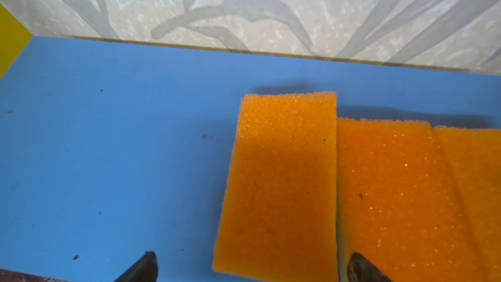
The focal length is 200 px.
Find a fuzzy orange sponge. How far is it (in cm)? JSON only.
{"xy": [275, 245], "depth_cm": 11.3}
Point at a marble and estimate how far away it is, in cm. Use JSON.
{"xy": [449, 21], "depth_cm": 19.0}
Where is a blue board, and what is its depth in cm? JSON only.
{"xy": [107, 123], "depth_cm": 17.4}
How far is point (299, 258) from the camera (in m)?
0.11
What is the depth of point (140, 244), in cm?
13.5
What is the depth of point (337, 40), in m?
0.22
